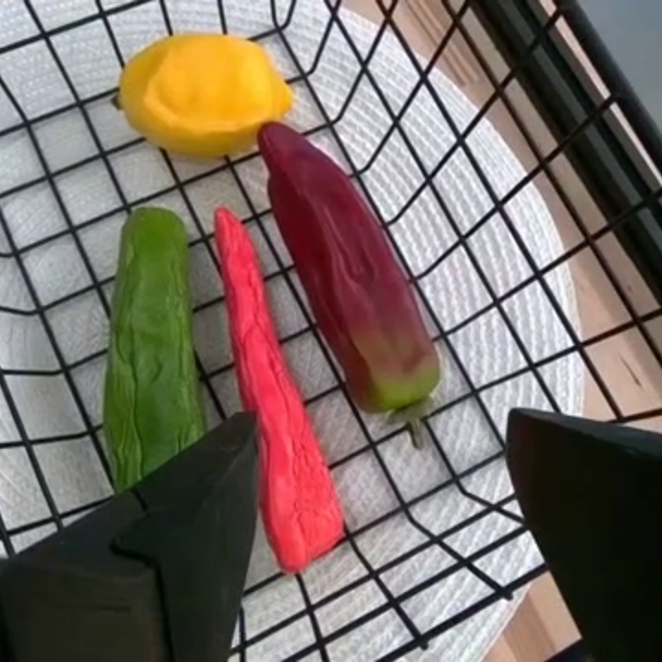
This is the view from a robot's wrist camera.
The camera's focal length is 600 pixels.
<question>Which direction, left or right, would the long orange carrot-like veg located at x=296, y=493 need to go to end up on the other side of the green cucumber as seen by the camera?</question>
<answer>left</answer>
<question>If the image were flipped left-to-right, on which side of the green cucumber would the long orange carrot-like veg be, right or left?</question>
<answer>left</answer>
